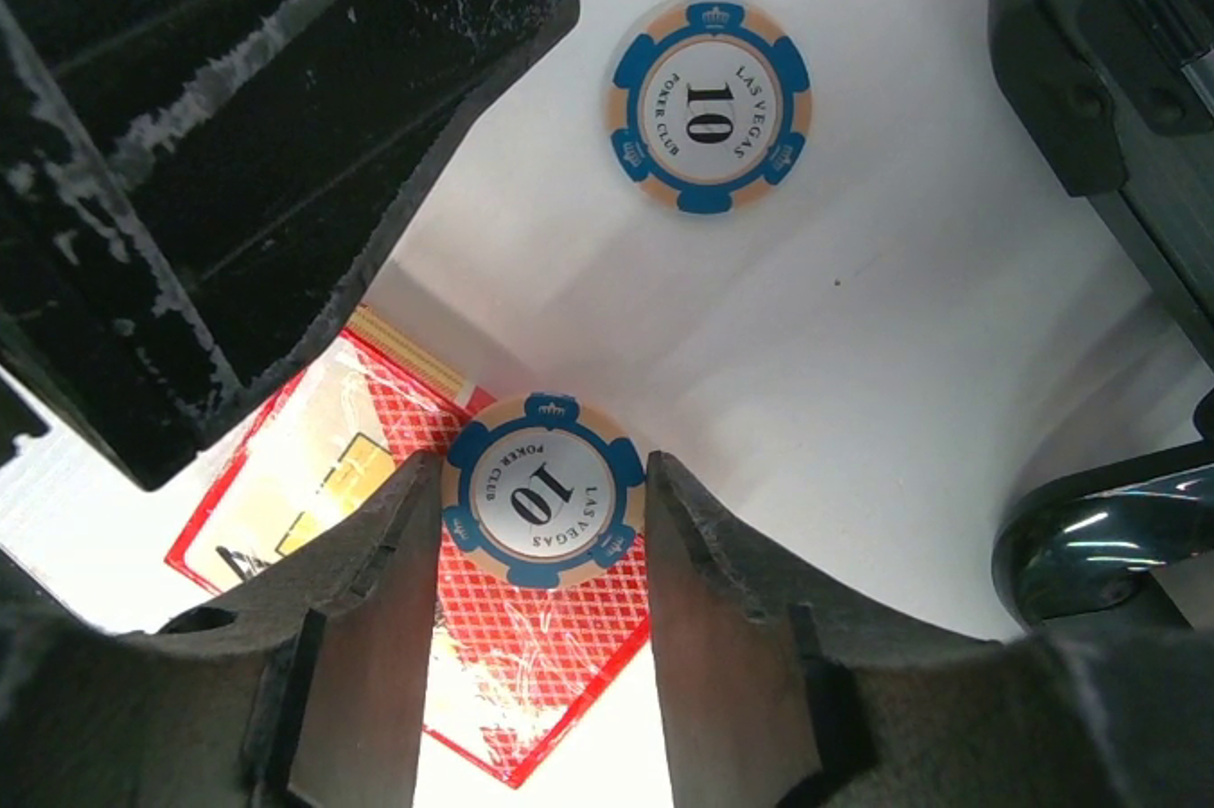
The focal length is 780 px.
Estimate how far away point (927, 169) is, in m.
0.15
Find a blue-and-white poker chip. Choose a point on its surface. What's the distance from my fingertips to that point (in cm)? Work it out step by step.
Where the fingertips would meet: pixel (546, 465), depth: about 14.9 cm
Blue-and-white poker chip: pixel (708, 106), depth: about 15.2 cm
Ahead = object depth - fingertip depth = 15.2 - 14.9 = 0.3 cm
Right of the fingertips: about 3.2 cm
Down from the fingertips: about -7.0 cm
Distance = sqrt(ahead^2 + right^2 + down^2) = sqrt(0.3^2 + 3.2^2 + (-7.0)^2) = 7.7 cm
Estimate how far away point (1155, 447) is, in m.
0.17
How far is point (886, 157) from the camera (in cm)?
15.5
